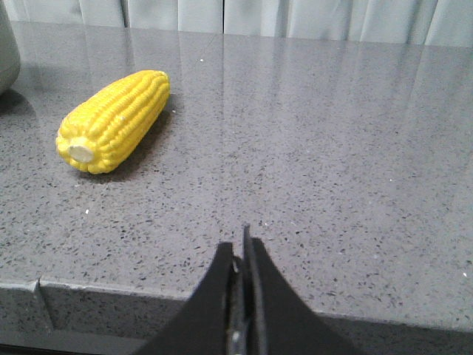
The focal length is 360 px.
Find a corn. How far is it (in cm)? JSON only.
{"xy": [106, 127], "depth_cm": 25.5}
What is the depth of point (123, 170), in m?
0.282
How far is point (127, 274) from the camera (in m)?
0.194
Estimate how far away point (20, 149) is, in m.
0.305
